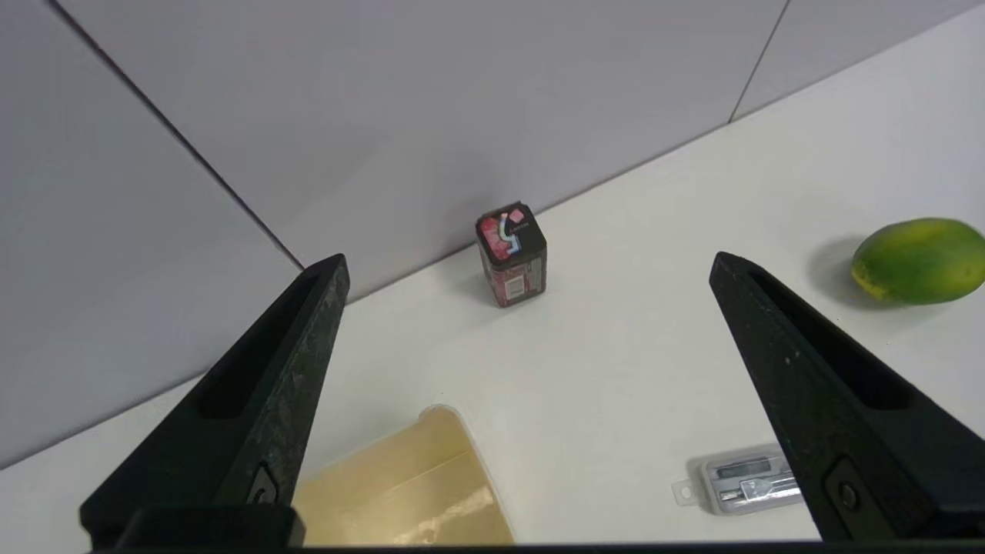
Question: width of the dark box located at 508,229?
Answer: Approx. 45 mm

